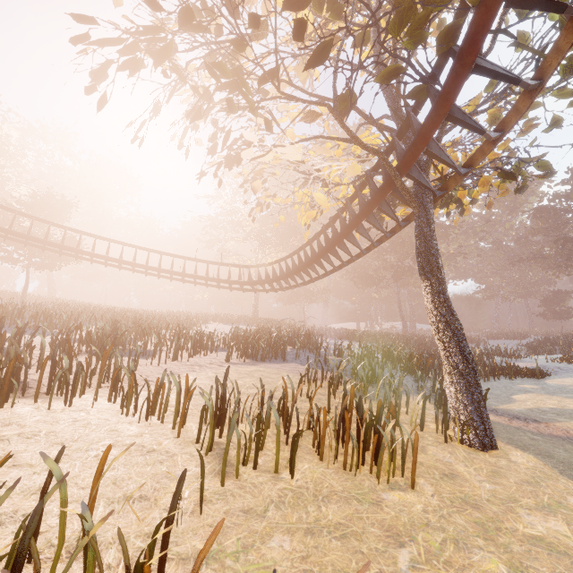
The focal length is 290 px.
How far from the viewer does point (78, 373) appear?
6578mm

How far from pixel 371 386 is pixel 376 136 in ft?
36.2

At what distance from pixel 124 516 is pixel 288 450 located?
9.16 ft

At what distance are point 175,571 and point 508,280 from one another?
292 ft

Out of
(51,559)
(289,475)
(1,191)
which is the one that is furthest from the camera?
(1,191)

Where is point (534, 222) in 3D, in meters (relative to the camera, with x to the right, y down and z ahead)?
(50.03, -12.94, 57.91)

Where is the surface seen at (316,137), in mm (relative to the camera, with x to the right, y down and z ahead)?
(742, -3689, 7090)

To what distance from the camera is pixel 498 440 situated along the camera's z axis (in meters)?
6.95

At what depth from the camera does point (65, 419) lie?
17.8ft

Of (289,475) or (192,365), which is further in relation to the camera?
(192,365)

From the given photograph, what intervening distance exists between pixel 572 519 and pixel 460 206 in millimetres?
11812

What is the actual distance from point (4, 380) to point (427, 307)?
9.54 metres

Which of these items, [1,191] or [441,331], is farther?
[1,191]

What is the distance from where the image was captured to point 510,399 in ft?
37.8

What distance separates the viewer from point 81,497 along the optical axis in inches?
138

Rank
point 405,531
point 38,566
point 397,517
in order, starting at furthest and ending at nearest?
point 397,517
point 405,531
point 38,566

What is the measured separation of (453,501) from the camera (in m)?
4.29

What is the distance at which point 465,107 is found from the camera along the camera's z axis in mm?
10953

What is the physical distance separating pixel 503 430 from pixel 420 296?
257 ft

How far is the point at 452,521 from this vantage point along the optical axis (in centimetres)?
385

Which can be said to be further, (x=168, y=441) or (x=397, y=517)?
(x=168, y=441)

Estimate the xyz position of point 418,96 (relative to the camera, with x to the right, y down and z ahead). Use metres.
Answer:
(3.08, -4.43, 6.67)

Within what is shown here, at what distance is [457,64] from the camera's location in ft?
17.4
